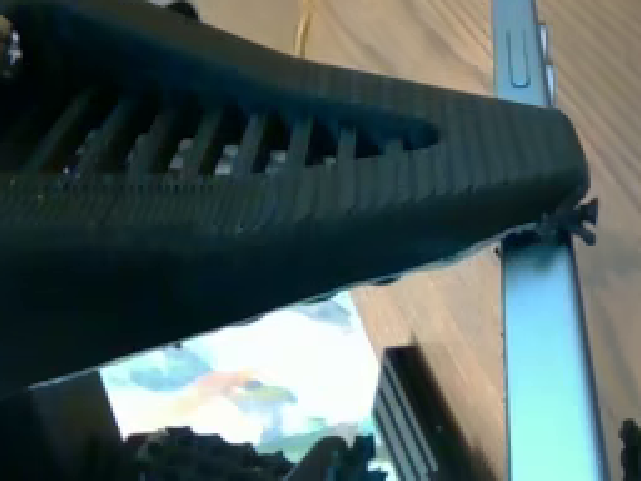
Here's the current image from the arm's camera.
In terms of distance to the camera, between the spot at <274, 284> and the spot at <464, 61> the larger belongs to the spot at <464, 61>.
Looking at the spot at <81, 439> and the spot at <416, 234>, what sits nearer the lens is the spot at <416, 234>.
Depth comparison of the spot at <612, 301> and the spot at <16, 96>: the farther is the spot at <612, 301>.
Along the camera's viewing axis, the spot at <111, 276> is 6.4 cm out.
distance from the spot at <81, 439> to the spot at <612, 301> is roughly 23.3 cm
